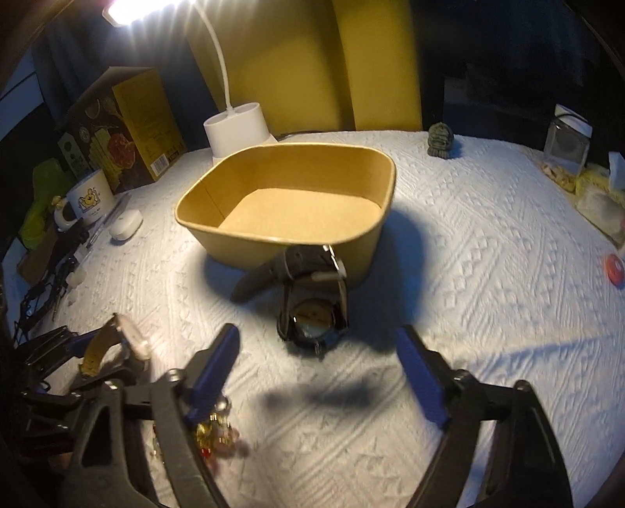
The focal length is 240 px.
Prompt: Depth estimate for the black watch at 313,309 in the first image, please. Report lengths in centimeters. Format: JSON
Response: {"answer_cm": 15.5}

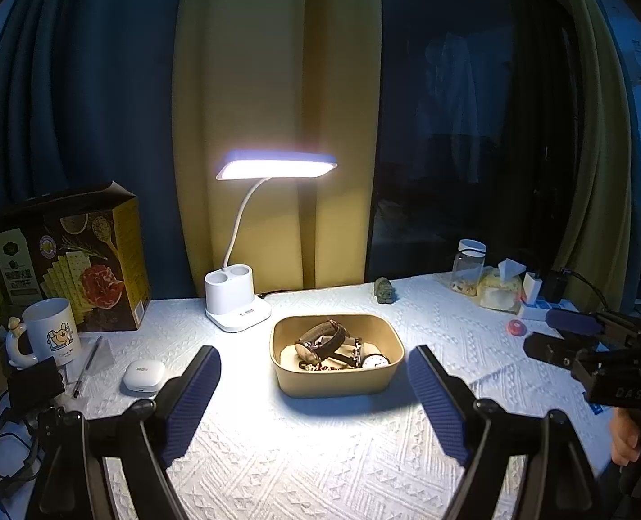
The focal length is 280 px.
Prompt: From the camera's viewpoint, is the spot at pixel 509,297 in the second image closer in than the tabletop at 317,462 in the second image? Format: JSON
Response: {"answer": false}

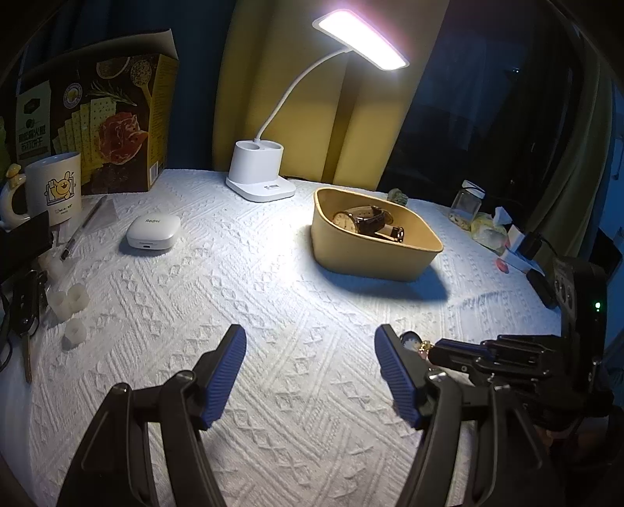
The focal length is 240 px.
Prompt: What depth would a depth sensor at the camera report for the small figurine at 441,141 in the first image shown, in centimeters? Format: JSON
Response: {"answer_cm": 24.0}

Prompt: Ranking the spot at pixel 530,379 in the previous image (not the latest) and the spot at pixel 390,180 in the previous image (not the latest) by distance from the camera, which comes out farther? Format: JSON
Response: {"answer": "spot at pixel 390,180 in the previous image (not the latest)"}

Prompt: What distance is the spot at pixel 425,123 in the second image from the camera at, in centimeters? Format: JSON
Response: {"answer_cm": 77.7}

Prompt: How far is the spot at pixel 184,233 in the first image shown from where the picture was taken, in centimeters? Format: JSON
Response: {"answer_cm": 23.9}

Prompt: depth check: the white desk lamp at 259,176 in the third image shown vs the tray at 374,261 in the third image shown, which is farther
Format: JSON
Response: {"answer": "white desk lamp"}

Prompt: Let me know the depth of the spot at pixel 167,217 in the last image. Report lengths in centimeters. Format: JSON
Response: {"answer_cm": 22.7}

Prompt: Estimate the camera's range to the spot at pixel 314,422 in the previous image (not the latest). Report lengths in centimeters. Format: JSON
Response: {"answer_cm": 27.8}

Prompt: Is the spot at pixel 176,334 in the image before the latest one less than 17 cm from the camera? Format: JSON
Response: {"answer": false}

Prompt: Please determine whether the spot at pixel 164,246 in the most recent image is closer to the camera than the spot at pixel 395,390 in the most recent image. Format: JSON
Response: {"answer": false}

